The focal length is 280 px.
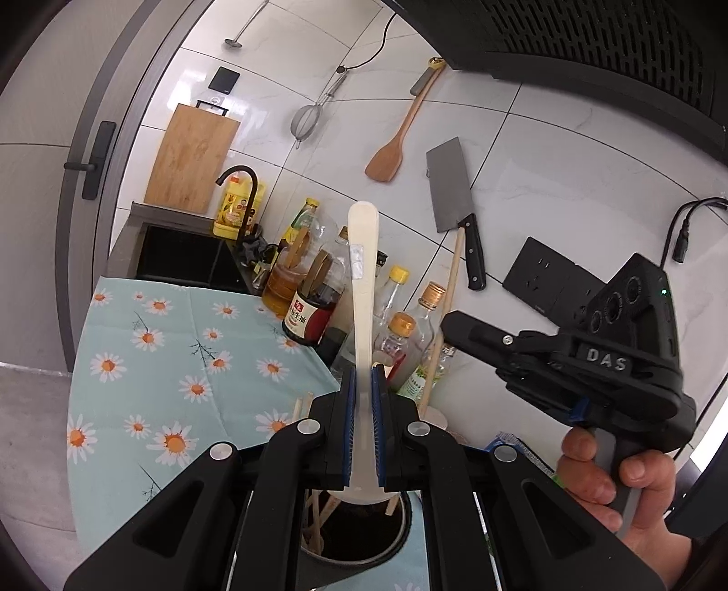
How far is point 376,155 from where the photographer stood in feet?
1.97

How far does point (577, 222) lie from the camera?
311 mm

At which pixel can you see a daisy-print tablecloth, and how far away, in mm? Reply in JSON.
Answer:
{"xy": [173, 363], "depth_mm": 353}

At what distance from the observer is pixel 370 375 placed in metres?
0.12

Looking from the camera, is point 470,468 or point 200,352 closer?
point 470,468

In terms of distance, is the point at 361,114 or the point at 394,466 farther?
the point at 361,114

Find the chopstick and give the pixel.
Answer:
(434,358)

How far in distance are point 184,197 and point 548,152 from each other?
1.05 m

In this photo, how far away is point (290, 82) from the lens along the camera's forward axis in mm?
769

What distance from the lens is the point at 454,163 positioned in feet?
1.47

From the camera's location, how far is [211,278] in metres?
0.95

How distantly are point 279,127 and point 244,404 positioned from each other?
964 millimetres

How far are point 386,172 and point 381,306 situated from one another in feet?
1.01

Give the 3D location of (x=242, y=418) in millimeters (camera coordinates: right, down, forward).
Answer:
(-173, 160, 346)

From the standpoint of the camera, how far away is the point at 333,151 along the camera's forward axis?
747 millimetres

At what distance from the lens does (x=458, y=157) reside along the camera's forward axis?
0.44m

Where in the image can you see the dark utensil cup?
(364, 552)

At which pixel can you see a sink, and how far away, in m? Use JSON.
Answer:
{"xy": [186, 259], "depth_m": 0.849}

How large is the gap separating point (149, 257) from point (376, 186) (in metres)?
0.78

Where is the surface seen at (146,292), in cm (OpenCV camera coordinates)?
(-44.9, -2.5, 44.7)

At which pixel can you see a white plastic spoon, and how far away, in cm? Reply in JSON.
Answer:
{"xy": [362, 291], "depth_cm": 12.6}

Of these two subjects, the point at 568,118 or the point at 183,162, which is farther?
the point at 183,162
